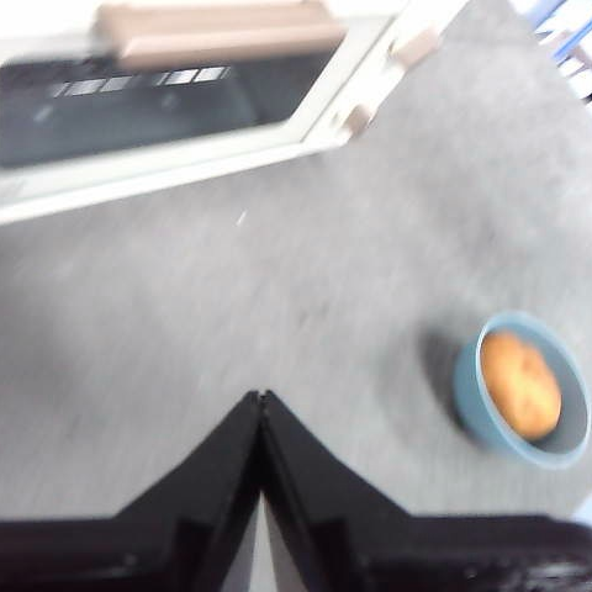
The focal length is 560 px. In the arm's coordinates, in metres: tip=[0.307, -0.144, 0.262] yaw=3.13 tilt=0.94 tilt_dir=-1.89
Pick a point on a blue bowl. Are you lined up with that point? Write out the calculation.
Blue bowl: pixel (561, 447)
Spot straight below the gripper: (96, 549)
Offset right in the picture ≈ 0.352 m
Offset up in the picture ≈ 0.083 m
Picture right, in the arm's axes = (cos(yaw), sin(yaw)) = (cos(3.13), sin(3.13)) = (-1.000, 0.012)
Picture up, in the arm's axes = (-sin(yaw), cos(yaw)) = (-0.012, -1.000)
Move = offset right * picture right + offset up * picture up = 0.352 * (-1.000, 0.012) + 0.083 * (-0.012, -1.000) = (-0.353, -0.079) m
Goal = tip + move = (0.307, -0.144) + (-0.353, -0.079) = (-0.046, -0.223) m
Length of the move = sqrt((-0.353)^2 + (-0.079)^2) = 0.362 m
Lined up (within 0.02 m)? 0.362 >= 0.02, so no
